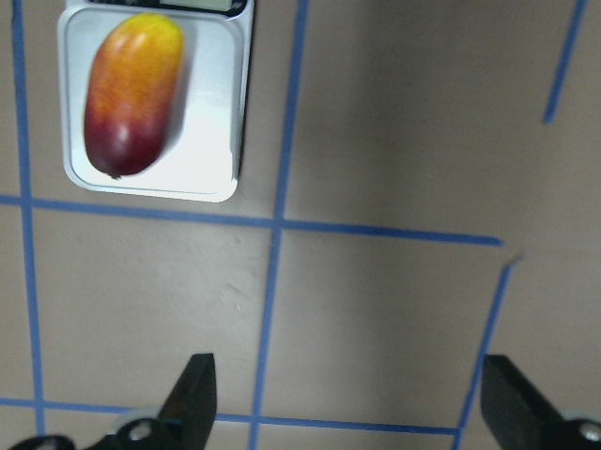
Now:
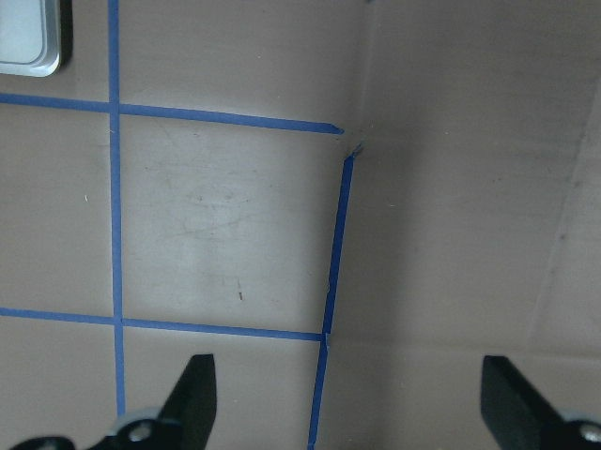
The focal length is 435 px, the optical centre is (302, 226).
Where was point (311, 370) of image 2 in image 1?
out of view
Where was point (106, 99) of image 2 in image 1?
[270, 216]
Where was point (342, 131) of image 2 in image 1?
[503, 243]
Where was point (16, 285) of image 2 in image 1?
[156, 386]
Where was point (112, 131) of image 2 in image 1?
[272, 243]
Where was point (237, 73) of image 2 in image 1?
[404, 190]
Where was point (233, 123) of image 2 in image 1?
[394, 237]
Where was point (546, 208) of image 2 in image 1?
out of view
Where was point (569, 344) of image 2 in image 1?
out of view
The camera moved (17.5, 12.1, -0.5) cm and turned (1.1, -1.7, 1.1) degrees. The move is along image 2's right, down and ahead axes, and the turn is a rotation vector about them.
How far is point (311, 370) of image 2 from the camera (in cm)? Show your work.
In image 1: out of view, so can't triangulate
Estimated depth ≈ 51.5 cm
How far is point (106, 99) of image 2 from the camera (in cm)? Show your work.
In image 1: (270, 216)
Lens distortion: small
Corrected for the turn = (270, 216) rotated by (-1.1, 1.7, -1.1) degrees = (283, 225)
Disparity in x = 283 - 106 = 177 px
Pixels from centre = 283 - 302 = -19 px
Depth = (focal length * move right - pixels from centre * move ahead) / disparity = (435 * 17.5 - (-19) * (-0.5)) / 177 = (7612.5 - 9.5) / 177 = 7603 / 177 = 43.0 cm
